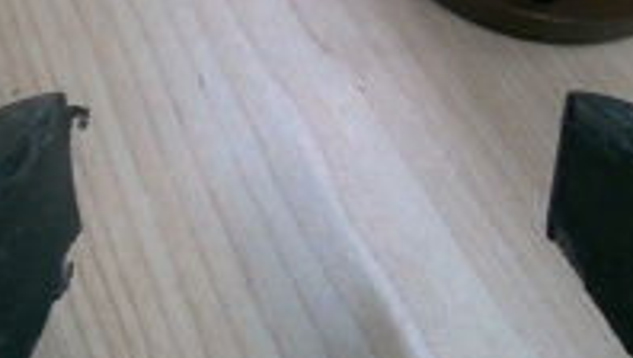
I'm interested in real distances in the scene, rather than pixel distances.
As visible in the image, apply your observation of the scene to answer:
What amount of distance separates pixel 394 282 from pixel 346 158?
0.03 m

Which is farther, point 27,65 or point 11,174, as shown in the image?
point 27,65

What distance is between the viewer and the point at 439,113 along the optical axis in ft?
0.59

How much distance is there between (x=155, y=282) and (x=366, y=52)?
8.0 cm

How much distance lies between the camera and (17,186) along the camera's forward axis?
76 millimetres

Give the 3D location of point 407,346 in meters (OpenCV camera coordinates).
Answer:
(0.019, 0.036, 0.159)

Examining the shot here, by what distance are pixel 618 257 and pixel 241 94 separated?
10.7 centimetres

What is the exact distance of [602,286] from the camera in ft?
0.31

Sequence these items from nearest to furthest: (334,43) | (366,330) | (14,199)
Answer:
(14,199)
(366,330)
(334,43)

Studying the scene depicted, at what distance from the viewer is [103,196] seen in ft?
0.53

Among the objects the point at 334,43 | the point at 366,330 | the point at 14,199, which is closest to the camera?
the point at 14,199

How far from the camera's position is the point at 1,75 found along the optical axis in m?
0.17

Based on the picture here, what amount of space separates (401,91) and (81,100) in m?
0.08

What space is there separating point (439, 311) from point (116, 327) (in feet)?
0.23

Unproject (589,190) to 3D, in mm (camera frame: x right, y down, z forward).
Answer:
(36, 1, 95)

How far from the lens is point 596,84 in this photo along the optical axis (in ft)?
0.62

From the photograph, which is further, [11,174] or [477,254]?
[477,254]

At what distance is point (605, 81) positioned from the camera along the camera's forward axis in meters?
0.19

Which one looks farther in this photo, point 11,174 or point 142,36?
point 142,36

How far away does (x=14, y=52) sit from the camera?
173 millimetres

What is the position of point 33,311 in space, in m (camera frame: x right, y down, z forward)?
(-0.034, 0.016, 0.084)

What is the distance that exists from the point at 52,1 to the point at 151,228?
0.07 m

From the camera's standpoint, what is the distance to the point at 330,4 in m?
0.19
